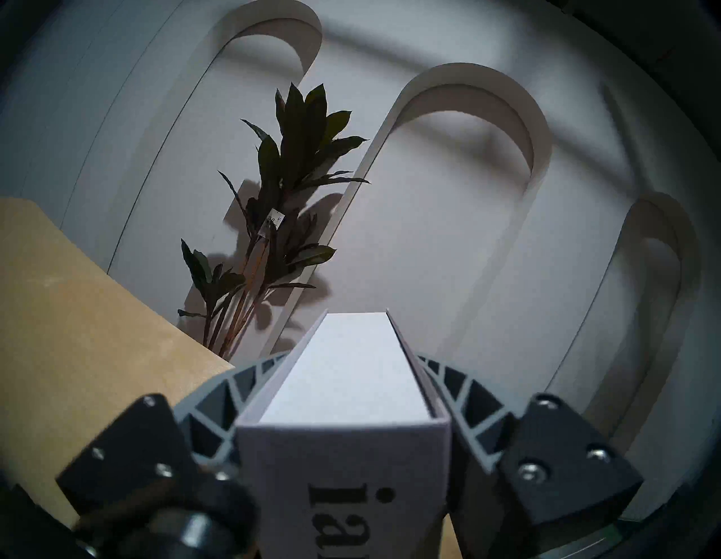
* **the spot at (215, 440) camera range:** 0.065 m
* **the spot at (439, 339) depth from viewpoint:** 1.420 m
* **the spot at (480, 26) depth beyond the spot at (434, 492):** 1.133 m
